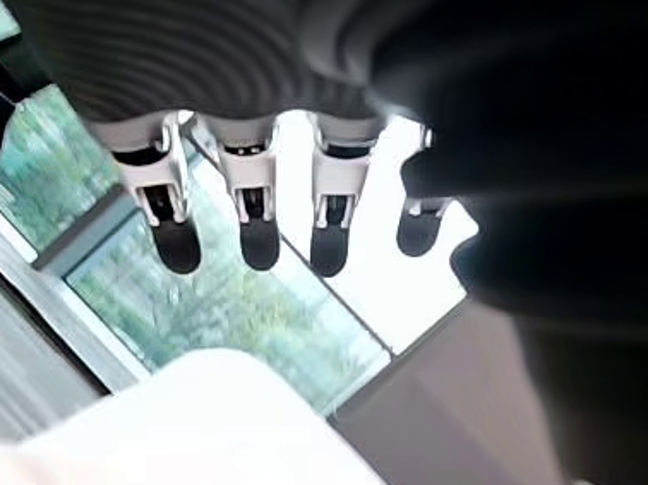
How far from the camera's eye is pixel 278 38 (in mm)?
74

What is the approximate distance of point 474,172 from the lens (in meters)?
0.07

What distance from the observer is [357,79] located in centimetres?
7.2

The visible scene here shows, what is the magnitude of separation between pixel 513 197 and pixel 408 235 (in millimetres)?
104

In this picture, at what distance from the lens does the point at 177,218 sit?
14.6cm

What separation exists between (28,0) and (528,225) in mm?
72

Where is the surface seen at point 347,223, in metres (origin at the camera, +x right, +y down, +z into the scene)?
(0.007, -0.005, 0.158)

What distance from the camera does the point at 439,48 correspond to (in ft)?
0.20

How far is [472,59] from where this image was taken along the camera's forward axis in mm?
59

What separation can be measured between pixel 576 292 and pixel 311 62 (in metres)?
0.04

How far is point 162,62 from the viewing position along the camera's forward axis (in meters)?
0.08

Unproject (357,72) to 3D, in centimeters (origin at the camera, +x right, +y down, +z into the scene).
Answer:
(0.4, -2.1, 7.0)

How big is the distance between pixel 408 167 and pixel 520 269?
0.02m

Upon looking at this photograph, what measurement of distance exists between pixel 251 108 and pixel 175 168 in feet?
0.15

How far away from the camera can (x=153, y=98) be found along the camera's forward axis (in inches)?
3.36

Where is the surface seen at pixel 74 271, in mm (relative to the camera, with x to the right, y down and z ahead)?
(-1224, 140, 2435)

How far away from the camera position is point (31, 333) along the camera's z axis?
1725 mm
